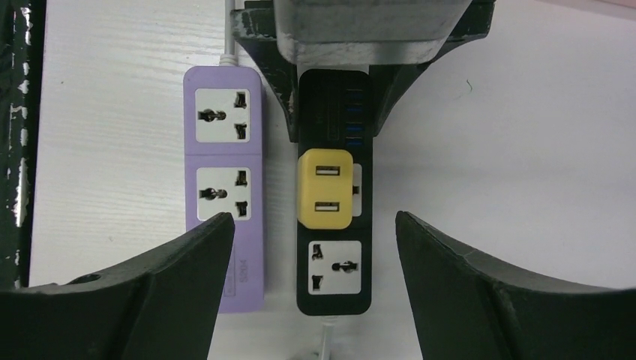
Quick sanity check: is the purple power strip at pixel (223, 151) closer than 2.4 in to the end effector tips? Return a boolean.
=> False
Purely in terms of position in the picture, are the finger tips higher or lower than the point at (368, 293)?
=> Higher
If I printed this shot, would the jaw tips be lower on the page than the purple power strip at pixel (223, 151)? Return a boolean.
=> True
